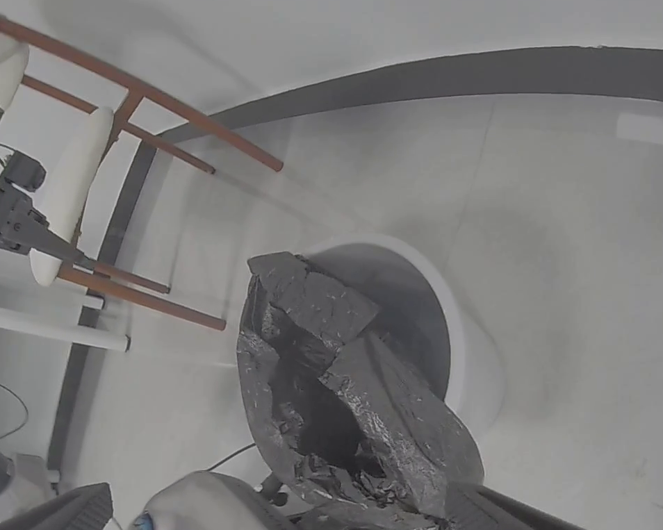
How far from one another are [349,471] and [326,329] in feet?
0.352

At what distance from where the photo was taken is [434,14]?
0.435 m

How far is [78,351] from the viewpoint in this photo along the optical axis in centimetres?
142.2

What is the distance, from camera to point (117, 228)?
59.08 inches

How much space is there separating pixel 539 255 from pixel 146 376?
1062 millimetres

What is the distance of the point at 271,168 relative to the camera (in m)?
0.839

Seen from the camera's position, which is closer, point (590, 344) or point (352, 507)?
point (352, 507)

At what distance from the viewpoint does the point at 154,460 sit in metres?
0.827

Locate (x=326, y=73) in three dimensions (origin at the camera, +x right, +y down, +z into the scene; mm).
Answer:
(0, -366, 661)

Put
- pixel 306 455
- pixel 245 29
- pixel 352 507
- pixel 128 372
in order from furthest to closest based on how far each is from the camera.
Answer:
pixel 128 372
pixel 245 29
pixel 306 455
pixel 352 507

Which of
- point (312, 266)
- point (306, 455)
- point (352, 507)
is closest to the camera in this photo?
point (352, 507)

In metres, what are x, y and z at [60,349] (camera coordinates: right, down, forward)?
(-1.264, 0.373, 1.362)

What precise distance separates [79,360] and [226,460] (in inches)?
49.99

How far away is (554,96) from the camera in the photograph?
466mm

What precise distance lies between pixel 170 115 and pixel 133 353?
837mm

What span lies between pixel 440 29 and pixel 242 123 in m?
0.705

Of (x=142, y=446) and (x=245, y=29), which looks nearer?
(x=245, y=29)

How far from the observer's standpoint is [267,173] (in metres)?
0.879

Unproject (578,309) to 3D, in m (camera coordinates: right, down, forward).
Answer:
(0.284, 0.043, 0.376)

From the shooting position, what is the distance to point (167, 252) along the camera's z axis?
1.139 meters

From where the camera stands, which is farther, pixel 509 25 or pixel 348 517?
pixel 509 25

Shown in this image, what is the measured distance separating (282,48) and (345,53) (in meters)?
0.126

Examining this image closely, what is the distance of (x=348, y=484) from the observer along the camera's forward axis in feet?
0.740
